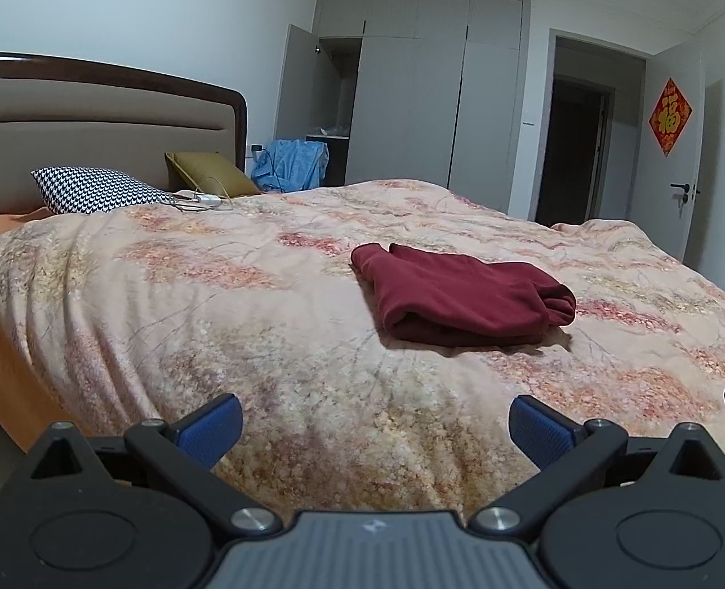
Measure the straight-line distance from the spot at <550, 206> to the spot at <102, 32>. I need it in metres. Roughly is fine.
4.3
The spot at <102, 32> or the spot at <294, 22>: which one is nearer the camera?
spot at <102, 32>
I'd like the distance from the camera to the spot at <458, 336>. I need it in metres. Roughly is fine.
0.4
the camera and the spot at <93, 244> more than 1 meter apart? (yes/no)
No.
Farther one, the spot at <85, 96> or the spot at <550, 206>?
spot at <550, 206>
What's the depth of the spot at <557, 161> in this frame, in metres? Roughly is fine.
4.1
